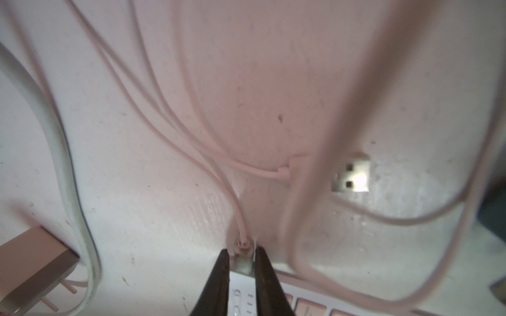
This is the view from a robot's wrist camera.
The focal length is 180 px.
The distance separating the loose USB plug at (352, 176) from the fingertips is 6.6 cm.
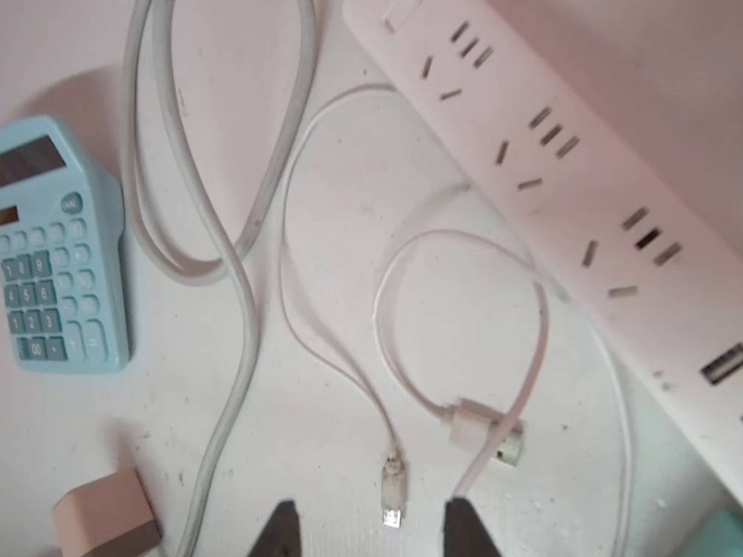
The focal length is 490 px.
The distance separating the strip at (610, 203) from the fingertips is 10.9 cm.
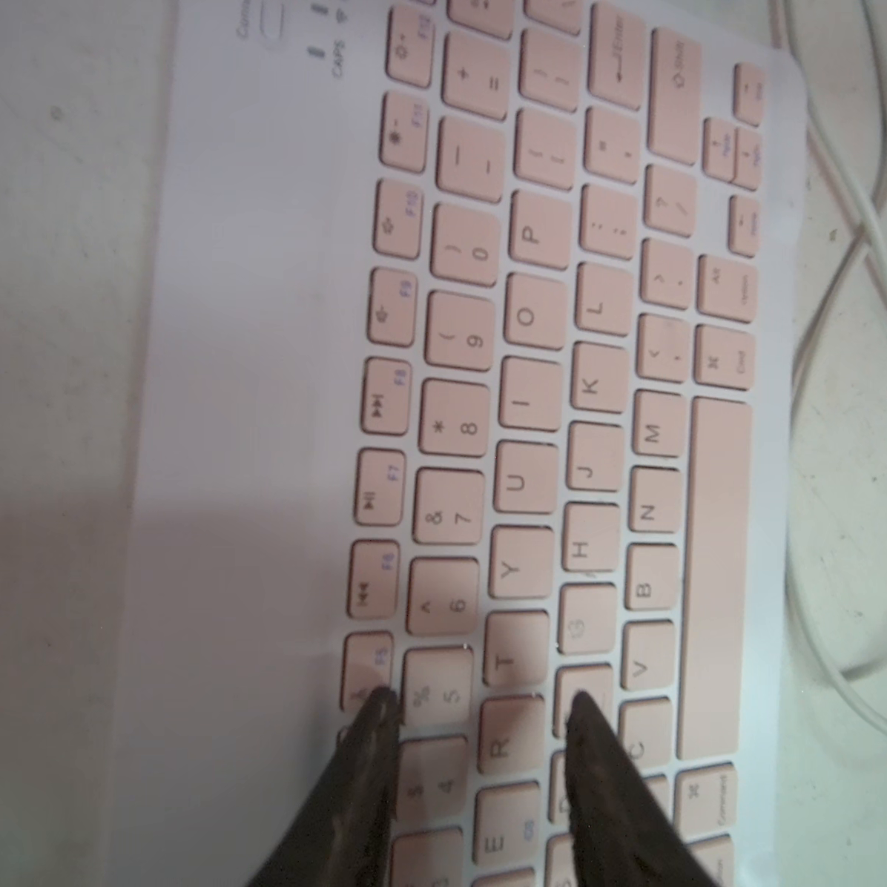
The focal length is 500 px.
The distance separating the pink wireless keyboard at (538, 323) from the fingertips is 7.4 cm.
